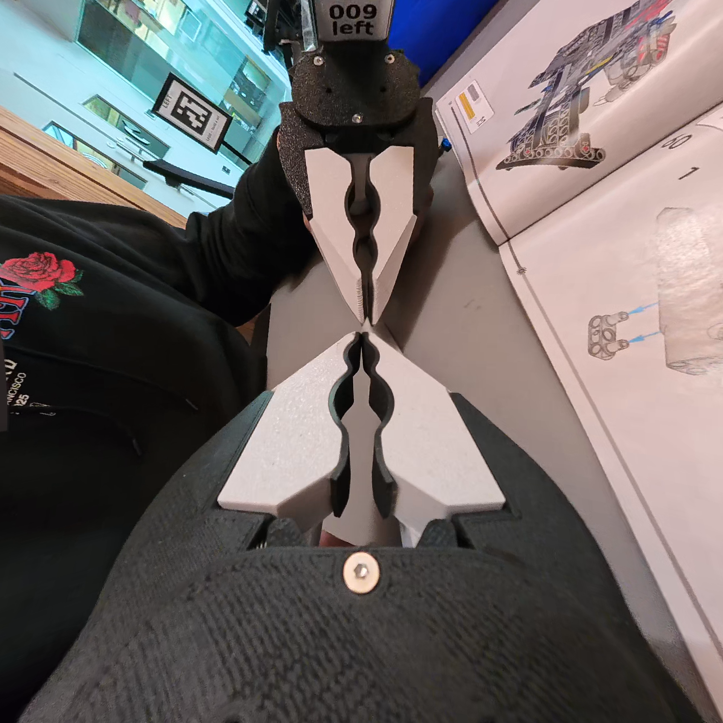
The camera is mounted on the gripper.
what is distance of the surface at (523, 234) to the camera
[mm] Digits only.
154

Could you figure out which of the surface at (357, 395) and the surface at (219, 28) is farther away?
surface at (219, 28)

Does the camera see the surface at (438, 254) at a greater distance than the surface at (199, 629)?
yes

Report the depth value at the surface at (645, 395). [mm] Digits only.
101

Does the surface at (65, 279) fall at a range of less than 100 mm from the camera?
no

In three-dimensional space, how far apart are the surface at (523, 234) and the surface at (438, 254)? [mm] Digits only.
57

